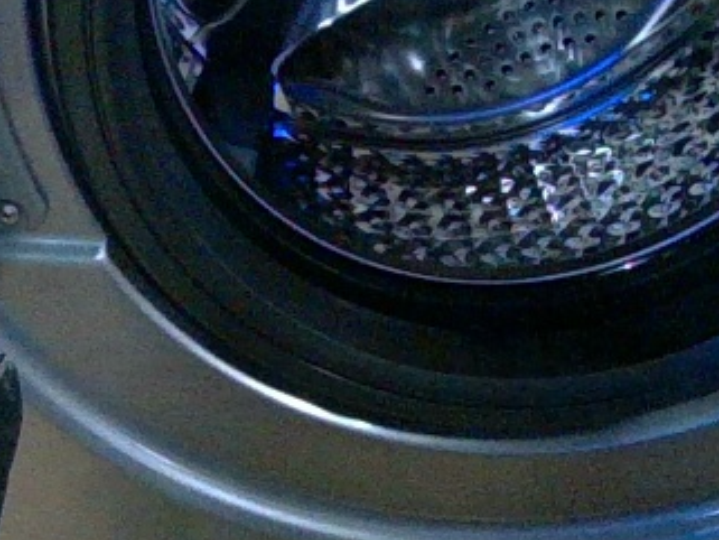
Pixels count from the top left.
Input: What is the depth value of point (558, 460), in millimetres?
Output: approximately 415 millimetres
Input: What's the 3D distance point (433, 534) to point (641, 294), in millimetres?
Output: approximately 155 millimetres
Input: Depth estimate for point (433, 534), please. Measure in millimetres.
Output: approximately 438 millimetres
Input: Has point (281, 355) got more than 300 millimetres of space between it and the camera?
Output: yep
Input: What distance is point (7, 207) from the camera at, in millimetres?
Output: approximately 331 millimetres
